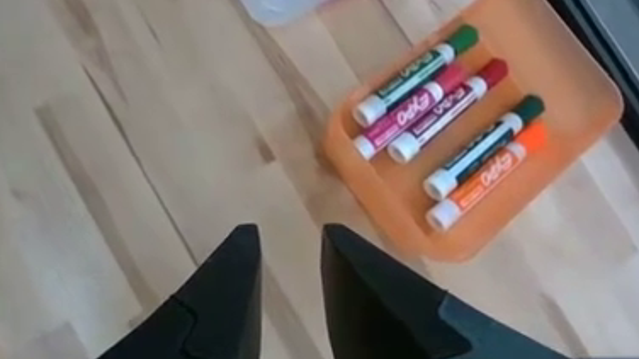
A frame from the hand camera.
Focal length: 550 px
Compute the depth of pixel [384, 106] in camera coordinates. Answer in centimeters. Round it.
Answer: 41
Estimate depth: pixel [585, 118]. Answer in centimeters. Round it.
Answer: 44
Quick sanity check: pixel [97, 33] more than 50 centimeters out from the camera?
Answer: no
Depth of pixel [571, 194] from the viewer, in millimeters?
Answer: 463
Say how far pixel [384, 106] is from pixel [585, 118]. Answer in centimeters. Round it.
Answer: 15
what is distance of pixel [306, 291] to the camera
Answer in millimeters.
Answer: 391
